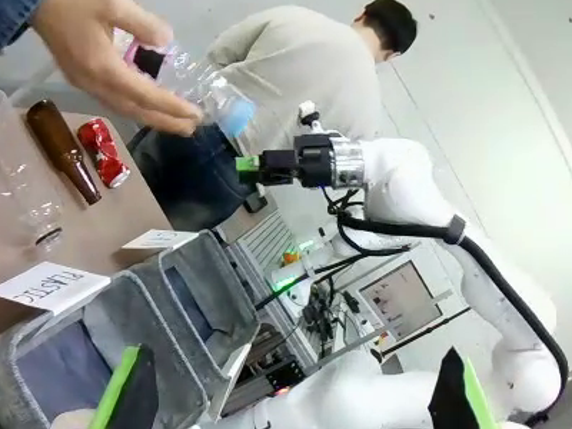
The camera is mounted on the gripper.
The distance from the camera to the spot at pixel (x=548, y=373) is 0.749 m.
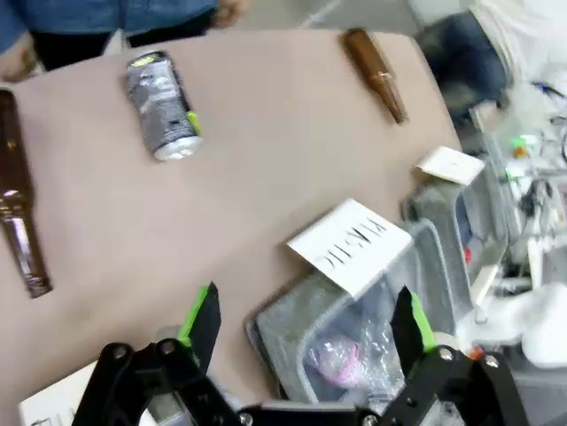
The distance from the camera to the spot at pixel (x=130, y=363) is 0.086 m.
